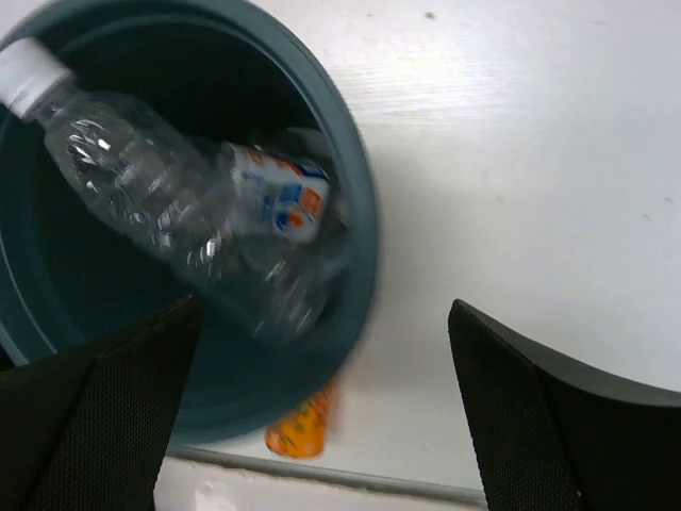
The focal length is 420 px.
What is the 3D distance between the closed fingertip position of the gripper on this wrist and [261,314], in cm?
12.6

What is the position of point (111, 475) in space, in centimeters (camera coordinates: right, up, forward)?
(-5.3, -4.9, 9.4)

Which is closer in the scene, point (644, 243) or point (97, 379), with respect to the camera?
point (97, 379)

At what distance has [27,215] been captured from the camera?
0.251 m

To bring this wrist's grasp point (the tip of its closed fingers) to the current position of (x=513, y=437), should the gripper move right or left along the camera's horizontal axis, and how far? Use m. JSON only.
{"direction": "right", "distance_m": 0.046}

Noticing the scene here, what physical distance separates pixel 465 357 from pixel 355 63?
347mm

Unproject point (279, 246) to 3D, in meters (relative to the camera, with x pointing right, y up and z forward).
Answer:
(-0.042, 0.011, 0.287)

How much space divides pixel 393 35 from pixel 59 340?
0.367 m

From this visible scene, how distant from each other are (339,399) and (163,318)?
14.68 inches

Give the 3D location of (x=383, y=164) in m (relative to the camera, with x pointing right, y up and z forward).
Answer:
(0.042, 0.096, 0.410)

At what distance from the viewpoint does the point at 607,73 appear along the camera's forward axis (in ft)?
1.167

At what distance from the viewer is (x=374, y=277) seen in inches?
7.35

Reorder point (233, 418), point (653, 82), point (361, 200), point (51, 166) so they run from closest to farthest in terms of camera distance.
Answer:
point (361, 200) < point (233, 418) < point (51, 166) < point (653, 82)

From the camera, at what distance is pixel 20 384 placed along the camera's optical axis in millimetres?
74

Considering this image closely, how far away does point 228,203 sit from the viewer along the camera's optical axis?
27.1 centimetres

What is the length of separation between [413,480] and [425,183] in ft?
1.073

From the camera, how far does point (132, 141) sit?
0.232 metres

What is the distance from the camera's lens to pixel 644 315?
38.4 centimetres

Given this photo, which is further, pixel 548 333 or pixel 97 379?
pixel 548 333

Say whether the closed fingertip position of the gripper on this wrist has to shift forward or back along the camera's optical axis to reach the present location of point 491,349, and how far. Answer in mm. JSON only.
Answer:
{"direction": "back", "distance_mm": 41}

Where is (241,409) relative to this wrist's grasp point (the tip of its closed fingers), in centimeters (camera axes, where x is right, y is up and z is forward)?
(-4.6, -6.1, 6.9)

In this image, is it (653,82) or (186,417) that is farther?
(653,82)

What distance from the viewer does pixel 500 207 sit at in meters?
0.394

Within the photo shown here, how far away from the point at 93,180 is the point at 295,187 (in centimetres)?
12.7

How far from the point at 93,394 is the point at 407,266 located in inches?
14.05

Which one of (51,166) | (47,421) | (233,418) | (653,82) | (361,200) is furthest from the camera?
(653,82)

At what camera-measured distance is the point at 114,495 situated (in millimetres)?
95
